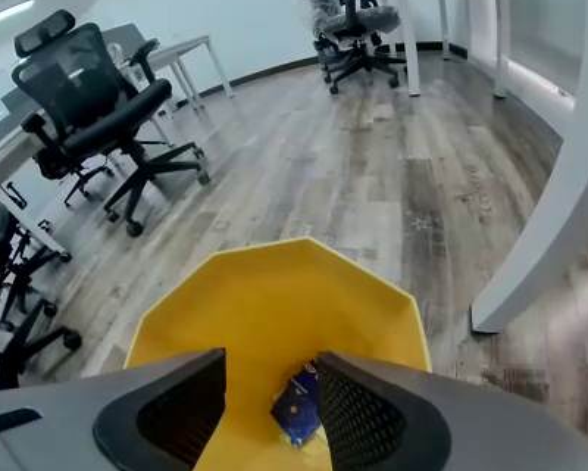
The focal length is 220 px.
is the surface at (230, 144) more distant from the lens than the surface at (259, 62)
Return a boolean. False
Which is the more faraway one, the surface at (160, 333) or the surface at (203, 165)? Seen from the camera, of the surface at (160, 333) and the surface at (203, 165) the further one is the surface at (203, 165).
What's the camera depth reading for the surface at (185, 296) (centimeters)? The camera is separated from the surface at (185, 296) by 17.9 cm.
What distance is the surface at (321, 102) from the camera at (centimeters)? The range from the camera to the surface at (321, 102) is 127.5 cm.
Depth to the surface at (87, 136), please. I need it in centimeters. By my estimate, the surface at (87, 136) is 54.7 cm from the camera.
